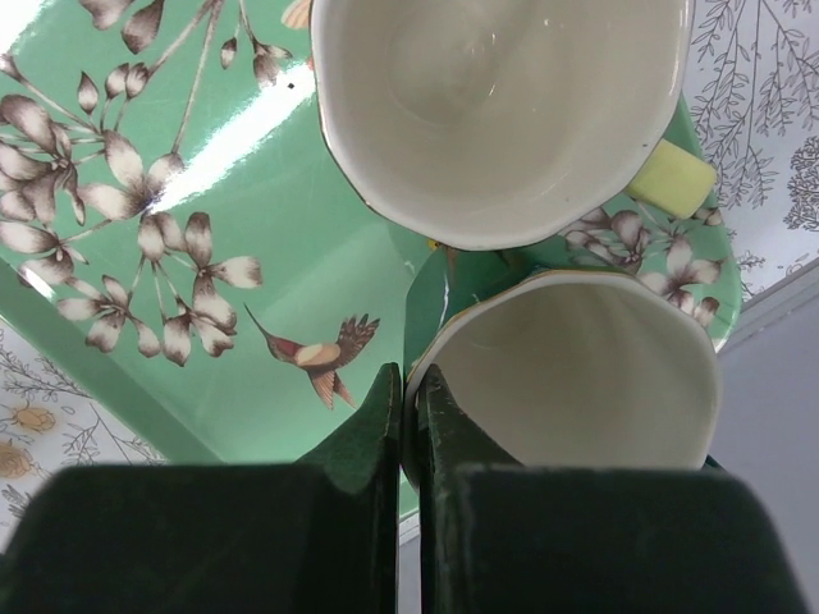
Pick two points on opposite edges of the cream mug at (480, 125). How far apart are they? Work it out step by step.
Real size: about 7.8 cm
Edge pixels: (323, 125), (666, 125)
Apparent size = 666 - 323 = 343 px
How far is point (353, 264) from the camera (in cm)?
24.5
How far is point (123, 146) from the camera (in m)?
0.213
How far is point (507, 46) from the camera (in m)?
0.207
